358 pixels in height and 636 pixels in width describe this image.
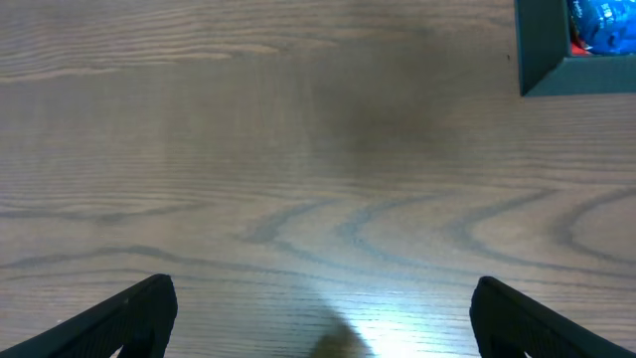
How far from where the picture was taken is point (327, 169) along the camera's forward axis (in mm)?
355

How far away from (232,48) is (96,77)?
0.193m

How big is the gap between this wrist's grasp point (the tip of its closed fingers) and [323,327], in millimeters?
264

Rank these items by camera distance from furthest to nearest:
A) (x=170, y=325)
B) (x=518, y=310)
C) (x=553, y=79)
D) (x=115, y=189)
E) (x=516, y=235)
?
(x=115, y=189) → (x=516, y=235) → (x=553, y=79) → (x=170, y=325) → (x=518, y=310)

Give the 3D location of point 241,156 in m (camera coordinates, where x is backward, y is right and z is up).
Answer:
(-0.374, -0.090, 0.027)

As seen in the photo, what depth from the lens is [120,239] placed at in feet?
1.262

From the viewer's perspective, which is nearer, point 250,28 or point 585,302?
point 585,302

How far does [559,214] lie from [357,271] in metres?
0.205

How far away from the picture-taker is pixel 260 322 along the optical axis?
0.342 meters

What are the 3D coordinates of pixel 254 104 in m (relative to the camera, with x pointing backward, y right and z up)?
(-0.381, -0.077, 0.088)

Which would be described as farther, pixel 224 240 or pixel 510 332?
pixel 224 240

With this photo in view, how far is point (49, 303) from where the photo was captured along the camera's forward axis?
1.274ft

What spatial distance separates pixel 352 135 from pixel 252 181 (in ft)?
0.404

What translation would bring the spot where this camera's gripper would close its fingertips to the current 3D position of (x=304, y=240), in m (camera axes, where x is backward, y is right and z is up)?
(-0.252, -0.016, -0.031)

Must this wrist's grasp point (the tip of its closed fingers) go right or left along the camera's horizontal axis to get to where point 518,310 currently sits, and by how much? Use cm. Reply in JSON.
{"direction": "right", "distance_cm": 4.6}

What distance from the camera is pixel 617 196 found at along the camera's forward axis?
30.4 centimetres

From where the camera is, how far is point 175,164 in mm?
387

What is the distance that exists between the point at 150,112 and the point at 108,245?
16.9cm

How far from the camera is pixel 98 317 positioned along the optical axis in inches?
2.71

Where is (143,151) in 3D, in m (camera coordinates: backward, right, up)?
(-0.398, -0.219, 0.035)

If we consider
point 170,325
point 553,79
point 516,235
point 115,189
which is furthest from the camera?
point 115,189

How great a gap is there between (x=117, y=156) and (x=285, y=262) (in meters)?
0.253

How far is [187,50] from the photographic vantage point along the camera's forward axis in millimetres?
409

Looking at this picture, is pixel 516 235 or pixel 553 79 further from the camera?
pixel 516 235

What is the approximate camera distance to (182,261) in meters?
0.368

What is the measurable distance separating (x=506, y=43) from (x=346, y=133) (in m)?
0.196

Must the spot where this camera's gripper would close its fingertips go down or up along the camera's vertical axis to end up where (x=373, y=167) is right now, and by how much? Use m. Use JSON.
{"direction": "up", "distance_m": 0.047}
